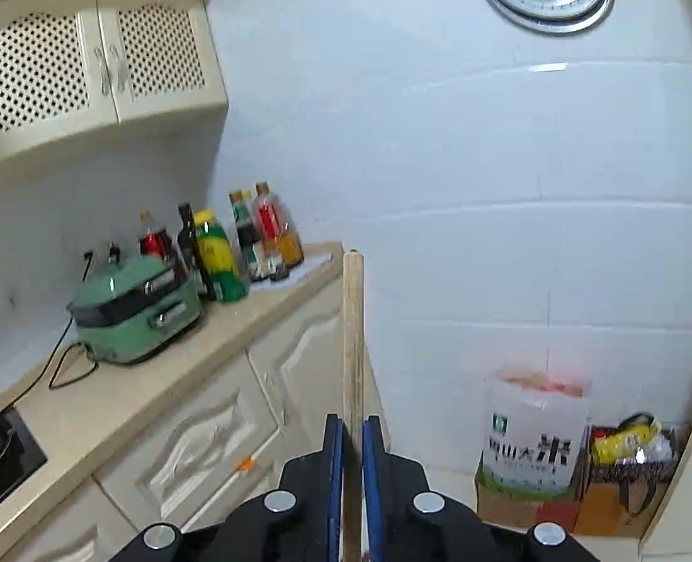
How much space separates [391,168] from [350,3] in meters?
0.429

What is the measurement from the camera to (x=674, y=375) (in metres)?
0.658

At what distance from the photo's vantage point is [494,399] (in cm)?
79.9

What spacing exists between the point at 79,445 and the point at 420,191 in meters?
0.847

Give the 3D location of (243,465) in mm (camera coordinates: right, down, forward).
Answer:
(-216, 379, 724)

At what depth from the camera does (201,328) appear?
80.3 centimetres

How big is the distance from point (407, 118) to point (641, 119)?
502 millimetres

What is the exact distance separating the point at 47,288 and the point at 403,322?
1.002 m

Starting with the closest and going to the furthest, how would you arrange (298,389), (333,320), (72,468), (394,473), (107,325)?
(394,473), (72,468), (107,325), (298,389), (333,320)

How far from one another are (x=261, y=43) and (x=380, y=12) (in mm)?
350

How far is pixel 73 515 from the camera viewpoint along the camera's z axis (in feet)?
1.327

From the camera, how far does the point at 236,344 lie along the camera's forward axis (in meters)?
0.730

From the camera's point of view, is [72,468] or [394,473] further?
[72,468]

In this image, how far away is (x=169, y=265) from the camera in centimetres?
75.0

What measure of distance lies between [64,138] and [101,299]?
37.8 centimetres

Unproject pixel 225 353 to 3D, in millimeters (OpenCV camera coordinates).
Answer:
(-229, 133, 703)

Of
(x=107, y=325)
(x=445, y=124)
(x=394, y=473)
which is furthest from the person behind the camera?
(x=445, y=124)

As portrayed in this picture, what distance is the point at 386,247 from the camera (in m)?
0.967

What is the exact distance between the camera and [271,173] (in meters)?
1.059

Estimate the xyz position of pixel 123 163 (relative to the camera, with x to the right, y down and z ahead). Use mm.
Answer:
(-692, -388, 1037)

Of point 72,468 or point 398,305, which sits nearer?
point 72,468

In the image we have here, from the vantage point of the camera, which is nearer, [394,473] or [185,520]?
[394,473]

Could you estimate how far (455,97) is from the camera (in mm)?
731
